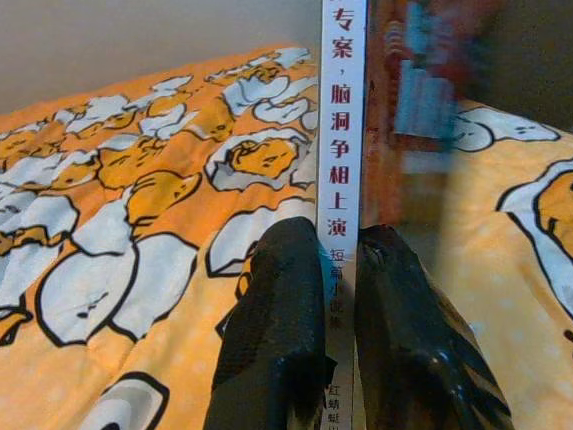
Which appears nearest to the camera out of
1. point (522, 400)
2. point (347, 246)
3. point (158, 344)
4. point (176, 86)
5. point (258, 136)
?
point (347, 246)

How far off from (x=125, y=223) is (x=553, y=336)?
46.3 cm

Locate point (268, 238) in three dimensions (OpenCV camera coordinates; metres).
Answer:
(-0.004, 0.005, 0.093)

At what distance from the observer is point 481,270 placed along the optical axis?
1.130 feet

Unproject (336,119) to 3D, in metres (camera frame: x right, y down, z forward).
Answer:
(0.010, -0.019, 0.081)

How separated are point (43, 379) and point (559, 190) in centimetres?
51.2

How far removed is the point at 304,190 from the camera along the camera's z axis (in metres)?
0.497

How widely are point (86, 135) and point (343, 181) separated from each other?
2.901 feet

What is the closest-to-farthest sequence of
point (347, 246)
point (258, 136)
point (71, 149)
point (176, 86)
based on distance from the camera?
point (347, 246) < point (258, 136) < point (71, 149) < point (176, 86)

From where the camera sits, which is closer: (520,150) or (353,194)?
(353,194)

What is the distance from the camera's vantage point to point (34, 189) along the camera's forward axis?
2.141ft

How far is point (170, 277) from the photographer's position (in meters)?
0.412

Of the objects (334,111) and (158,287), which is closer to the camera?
(334,111)

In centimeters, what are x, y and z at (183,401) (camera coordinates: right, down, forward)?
(-7.3, 13.4, 29.5)

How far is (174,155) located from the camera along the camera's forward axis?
641mm

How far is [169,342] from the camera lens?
34.2cm

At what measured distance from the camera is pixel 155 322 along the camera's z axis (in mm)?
365

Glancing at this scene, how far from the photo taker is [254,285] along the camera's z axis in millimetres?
79

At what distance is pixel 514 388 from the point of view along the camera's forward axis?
0.265 meters

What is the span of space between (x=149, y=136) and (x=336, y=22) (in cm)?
74.7

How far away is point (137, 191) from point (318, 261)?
53.1 centimetres

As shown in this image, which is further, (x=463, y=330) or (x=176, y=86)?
(x=176, y=86)

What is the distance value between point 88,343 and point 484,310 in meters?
0.333
